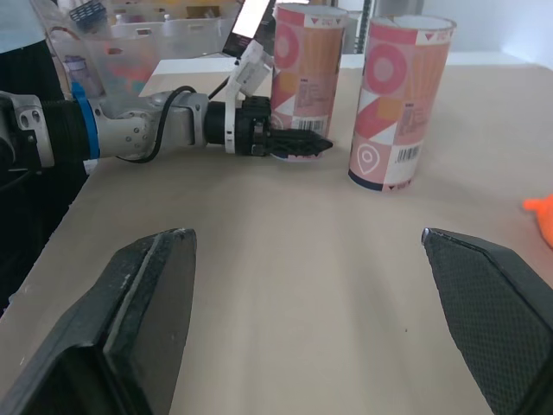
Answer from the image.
I need to know if the spot at pixel 365,130 is closer than 0.1 m to the camera. Answer yes or no.
No
Which has the larger distance to the camera, the spot at pixel 138,148 or the spot at pixel 338,259?
The spot at pixel 138,148
Could you tell me how far apart the spot at pixel 138,148 and the spot at pixel 274,220 really are? No need to be exact.
0.17 m
Quick one: depth of the spot at pixel 336,355? No need to be exact.
0.20 m
Which sits further from the lens, the spot at pixel 274,220 or the spot at pixel 512,252?
The spot at pixel 274,220
What's the camera's distance to the spot at pixel 270,131? No need to be exact.
0.36 m
Judging from the image, how far is the spot at pixel 512,252 from the spot at pixel 338,259? No need to be exact.
0.20 m
